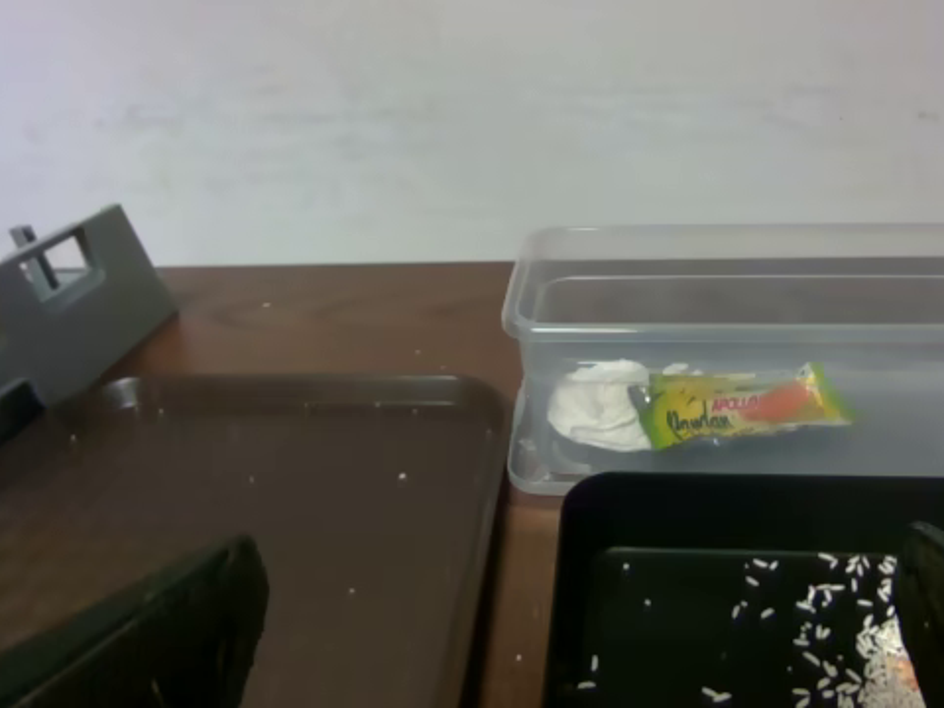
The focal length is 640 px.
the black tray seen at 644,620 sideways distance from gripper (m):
right by 0.033
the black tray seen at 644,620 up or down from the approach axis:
down
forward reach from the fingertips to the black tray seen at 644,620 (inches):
5.2
